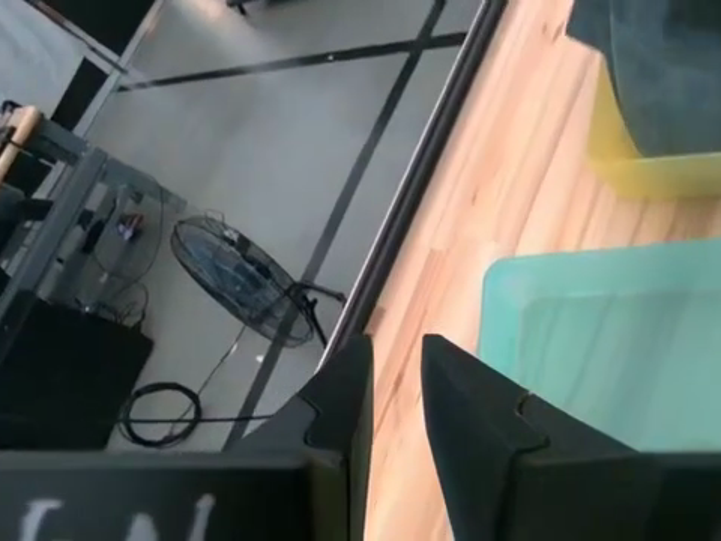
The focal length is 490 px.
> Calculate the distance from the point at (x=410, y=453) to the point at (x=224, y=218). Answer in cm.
220.3 cm
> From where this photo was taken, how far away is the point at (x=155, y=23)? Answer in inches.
177.6 in
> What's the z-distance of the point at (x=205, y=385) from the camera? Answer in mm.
1989 mm
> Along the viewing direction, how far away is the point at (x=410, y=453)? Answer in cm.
45.1 cm
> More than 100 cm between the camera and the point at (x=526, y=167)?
No
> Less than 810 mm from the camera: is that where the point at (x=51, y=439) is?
No
